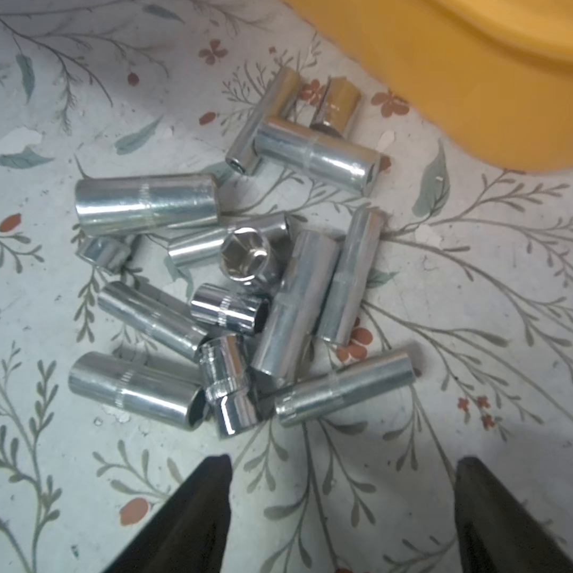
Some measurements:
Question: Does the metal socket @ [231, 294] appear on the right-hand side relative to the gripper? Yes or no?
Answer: no

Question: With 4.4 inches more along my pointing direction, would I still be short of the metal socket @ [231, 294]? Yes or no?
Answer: no

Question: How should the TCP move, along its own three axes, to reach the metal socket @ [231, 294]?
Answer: left by 1.6 inches, up by 0.9 inches and forward by 2.0 inches

